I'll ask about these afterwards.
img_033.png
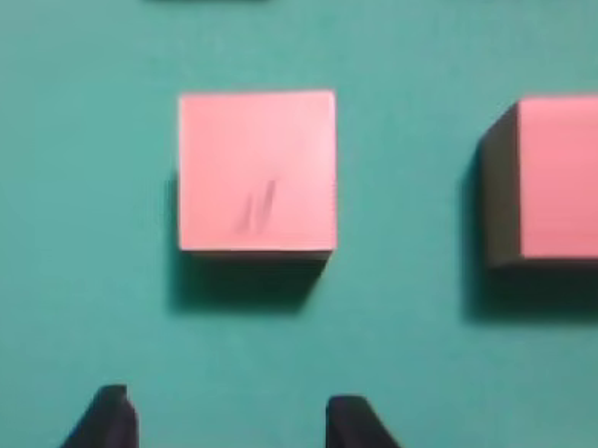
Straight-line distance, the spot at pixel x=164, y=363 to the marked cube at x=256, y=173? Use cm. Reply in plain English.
Looks like 5.8 centimeters.

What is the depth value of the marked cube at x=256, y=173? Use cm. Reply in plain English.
Around 14.5 centimeters.

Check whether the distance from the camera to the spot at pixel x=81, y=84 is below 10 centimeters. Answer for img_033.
No

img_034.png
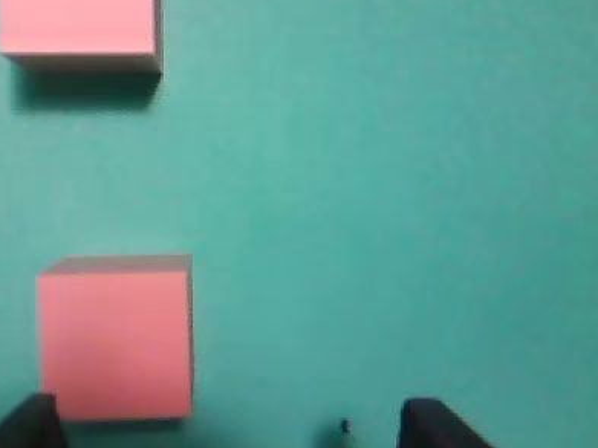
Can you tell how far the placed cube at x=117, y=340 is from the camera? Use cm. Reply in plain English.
Estimated at 14.6 centimeters.

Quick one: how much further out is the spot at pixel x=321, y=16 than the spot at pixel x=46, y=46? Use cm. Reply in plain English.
Just about 4.1 centimeters.

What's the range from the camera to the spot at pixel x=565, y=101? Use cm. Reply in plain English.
It's roughly 18.9 centimeters from the lens.

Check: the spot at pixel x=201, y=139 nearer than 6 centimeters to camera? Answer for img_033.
No

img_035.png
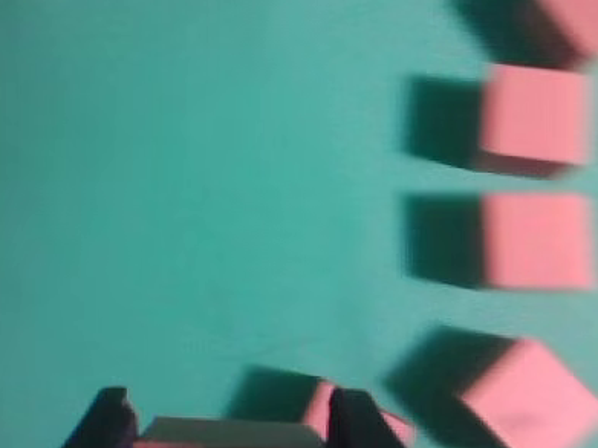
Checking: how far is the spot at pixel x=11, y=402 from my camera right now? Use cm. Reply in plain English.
The spot at pixel x=11, y=402 sits about 27.7 centimeters away.

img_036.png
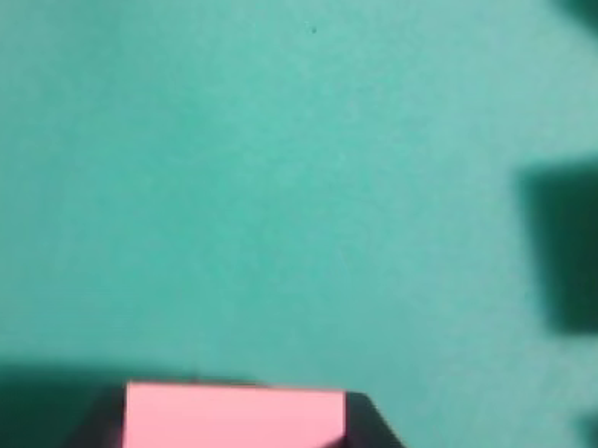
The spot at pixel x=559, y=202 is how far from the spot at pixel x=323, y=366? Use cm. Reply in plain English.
About 5.3 centimeters apart.

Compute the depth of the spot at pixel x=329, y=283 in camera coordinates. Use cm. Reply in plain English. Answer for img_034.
About 18.5 centimeters from the camera.

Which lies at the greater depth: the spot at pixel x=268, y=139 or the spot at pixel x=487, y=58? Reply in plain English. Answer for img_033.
The spot at pixel x=487, y=58 lies farther out.

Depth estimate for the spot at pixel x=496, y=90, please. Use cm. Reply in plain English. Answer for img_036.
Close to 14.7 centimeters.

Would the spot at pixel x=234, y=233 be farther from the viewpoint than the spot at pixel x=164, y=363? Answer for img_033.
No

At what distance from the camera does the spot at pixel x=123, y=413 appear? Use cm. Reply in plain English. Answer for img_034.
That's 14.7 centimeters.

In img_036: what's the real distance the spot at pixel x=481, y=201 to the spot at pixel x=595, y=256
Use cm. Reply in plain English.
It comes to 2.2 centimeters.

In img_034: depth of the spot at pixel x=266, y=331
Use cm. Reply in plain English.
I'd estimate 18.4 centimeters.

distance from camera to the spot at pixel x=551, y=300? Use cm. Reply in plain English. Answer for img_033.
Its depth is about 17.5 centimeters.

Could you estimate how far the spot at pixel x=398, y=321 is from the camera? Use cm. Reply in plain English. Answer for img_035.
28.0 centimeters from the camera.

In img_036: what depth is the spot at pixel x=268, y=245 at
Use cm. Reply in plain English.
14.8 centimeters from the camera.

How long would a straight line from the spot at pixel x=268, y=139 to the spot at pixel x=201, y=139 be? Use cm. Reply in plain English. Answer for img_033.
Close to 1.3 centimeters.

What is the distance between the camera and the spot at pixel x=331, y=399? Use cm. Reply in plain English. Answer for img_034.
18.6 centimeters from the camera.

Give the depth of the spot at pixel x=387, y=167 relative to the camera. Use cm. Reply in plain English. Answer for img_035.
Approximately 28.9 centimeters.

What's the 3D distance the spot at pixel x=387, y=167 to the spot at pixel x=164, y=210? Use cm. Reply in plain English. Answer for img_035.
~8.7 centimeters

